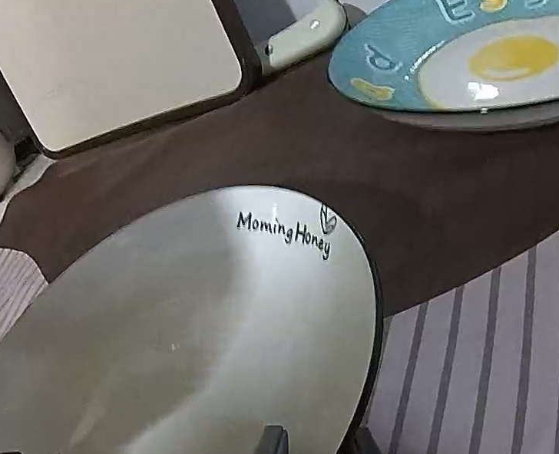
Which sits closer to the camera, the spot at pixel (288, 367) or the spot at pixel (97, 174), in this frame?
spot at pixel (288, 367)
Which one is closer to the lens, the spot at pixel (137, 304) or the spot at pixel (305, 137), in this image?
spot at pixel (137, 304)
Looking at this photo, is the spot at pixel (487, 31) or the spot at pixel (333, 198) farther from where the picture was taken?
spot at pixel (487, 31)
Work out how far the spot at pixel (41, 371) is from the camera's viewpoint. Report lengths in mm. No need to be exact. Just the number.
224
